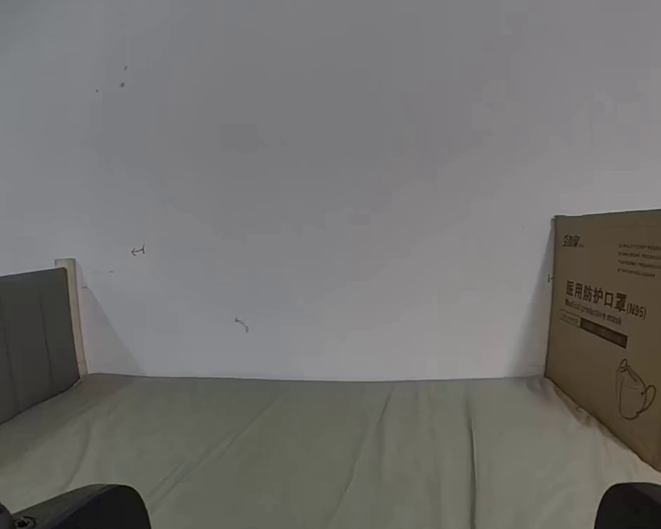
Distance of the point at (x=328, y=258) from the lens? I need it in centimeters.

roughly 110.5 cm

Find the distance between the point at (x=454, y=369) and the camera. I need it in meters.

roughly 1.100 m

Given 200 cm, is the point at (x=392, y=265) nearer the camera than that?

yes

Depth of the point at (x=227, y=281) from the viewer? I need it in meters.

roughly 1.125 m

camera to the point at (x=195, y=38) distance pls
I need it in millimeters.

roughly 1082 mm

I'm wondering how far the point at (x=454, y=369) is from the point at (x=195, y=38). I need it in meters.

roughly 1.286 m

